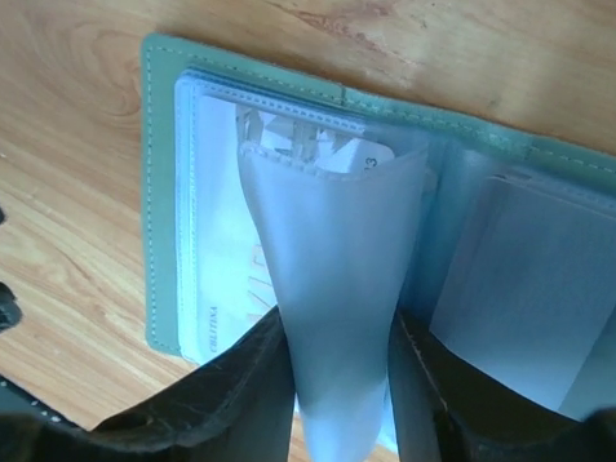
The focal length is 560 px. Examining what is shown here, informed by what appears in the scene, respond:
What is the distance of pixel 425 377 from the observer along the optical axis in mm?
96

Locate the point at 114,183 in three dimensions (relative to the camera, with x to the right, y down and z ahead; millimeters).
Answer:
(-61, -15, 181)

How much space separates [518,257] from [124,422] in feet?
0.288

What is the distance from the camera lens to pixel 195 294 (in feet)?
0.570

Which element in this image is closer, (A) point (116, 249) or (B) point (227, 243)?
(B) point (227, 243)

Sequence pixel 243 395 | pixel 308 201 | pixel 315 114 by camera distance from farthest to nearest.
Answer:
pixel 315 114
pixel 308 201
pixel 243 395

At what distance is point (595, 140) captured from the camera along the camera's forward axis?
0.111 meters

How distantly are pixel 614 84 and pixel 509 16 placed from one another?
25 millimetres

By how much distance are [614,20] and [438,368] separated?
7.4 centimetres

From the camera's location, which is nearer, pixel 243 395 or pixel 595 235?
pixel 243 395

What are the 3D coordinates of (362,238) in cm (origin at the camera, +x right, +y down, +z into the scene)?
(1.2, 0.2, 11.6)

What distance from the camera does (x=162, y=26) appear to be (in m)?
0.150

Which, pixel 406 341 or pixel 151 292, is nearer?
pixel 406 341

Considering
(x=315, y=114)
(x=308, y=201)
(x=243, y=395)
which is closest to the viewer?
(x=243, y=395)

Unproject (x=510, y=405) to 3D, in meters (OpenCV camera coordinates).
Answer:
(0.029, 0.025, 0.077)

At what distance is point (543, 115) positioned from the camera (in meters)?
0.114

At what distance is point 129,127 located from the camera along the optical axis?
0.553ft

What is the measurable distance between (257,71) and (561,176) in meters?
0.076

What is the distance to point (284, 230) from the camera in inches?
4.60

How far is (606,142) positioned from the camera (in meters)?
0.110

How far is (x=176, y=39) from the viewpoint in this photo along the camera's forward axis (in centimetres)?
14.8

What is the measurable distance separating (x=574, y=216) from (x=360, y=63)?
58mm
